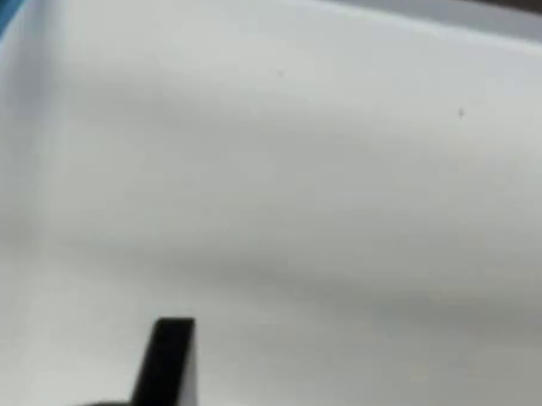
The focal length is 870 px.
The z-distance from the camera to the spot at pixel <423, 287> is 34.0 centimeters.
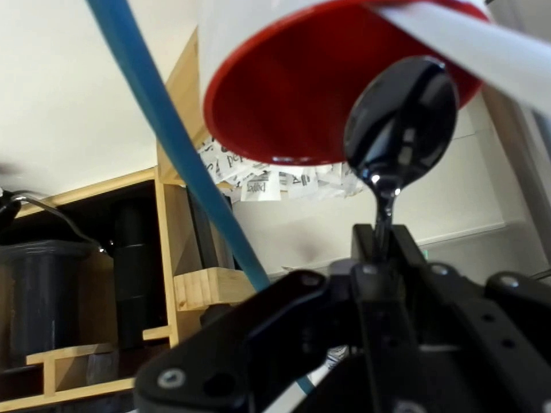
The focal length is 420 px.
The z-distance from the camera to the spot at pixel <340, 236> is 44.9 centimeters.
